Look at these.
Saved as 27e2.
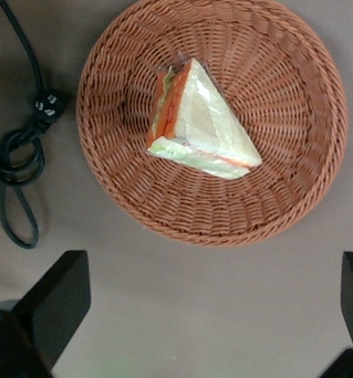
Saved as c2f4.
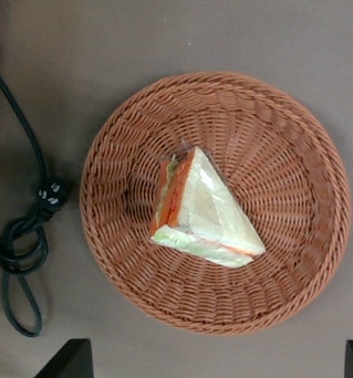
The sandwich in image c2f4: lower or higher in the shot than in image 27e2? lower
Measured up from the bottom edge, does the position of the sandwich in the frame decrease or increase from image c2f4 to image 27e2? increase
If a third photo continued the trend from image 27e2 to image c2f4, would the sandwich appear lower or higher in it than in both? lower
